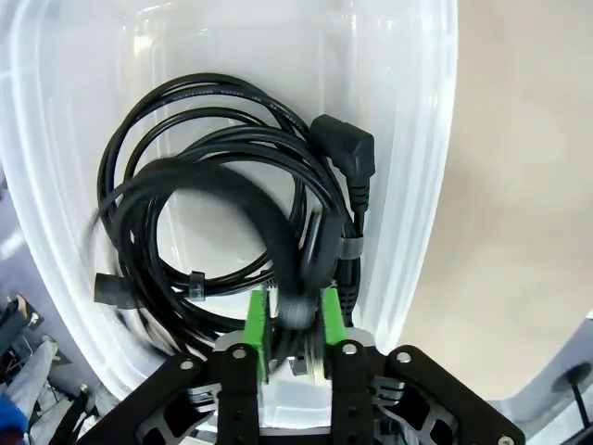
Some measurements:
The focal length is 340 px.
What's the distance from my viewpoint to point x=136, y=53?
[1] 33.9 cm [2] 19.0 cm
2
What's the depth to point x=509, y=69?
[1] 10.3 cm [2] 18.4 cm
2
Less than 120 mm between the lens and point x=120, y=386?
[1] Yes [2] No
2
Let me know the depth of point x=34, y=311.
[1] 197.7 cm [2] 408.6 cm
1
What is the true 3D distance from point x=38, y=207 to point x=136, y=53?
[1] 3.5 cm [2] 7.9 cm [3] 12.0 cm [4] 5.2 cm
3
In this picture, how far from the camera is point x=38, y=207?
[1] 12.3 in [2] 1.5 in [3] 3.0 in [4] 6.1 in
4
